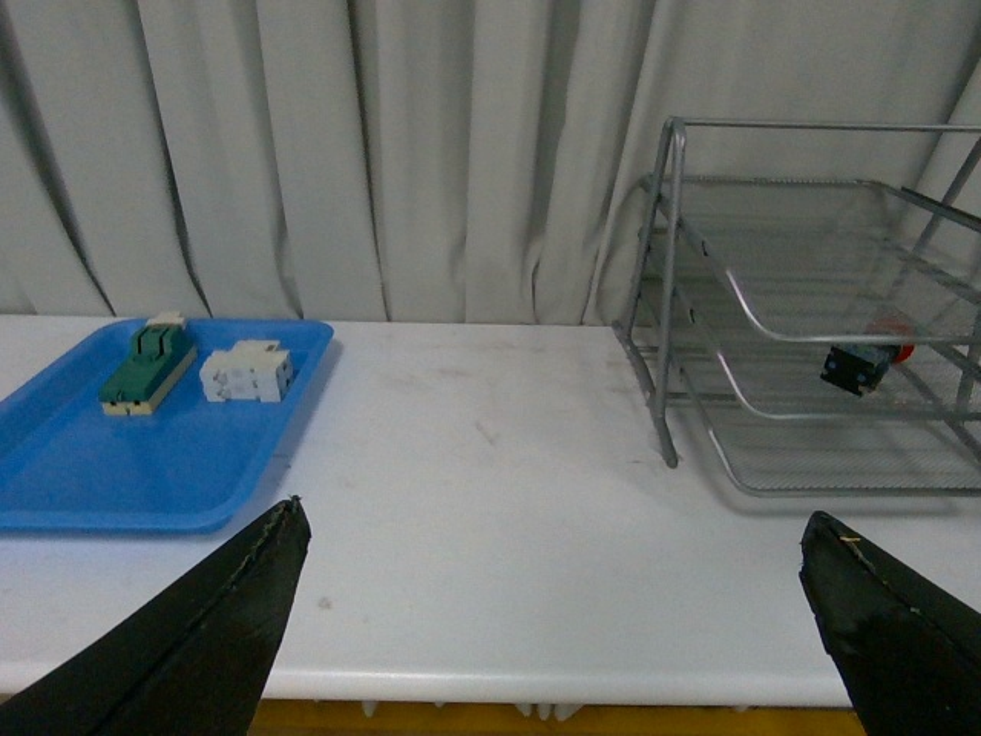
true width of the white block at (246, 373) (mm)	84
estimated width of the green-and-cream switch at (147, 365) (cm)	5.6
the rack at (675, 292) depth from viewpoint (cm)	54.7
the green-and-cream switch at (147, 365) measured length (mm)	118
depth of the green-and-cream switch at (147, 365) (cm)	59.2
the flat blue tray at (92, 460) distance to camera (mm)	519
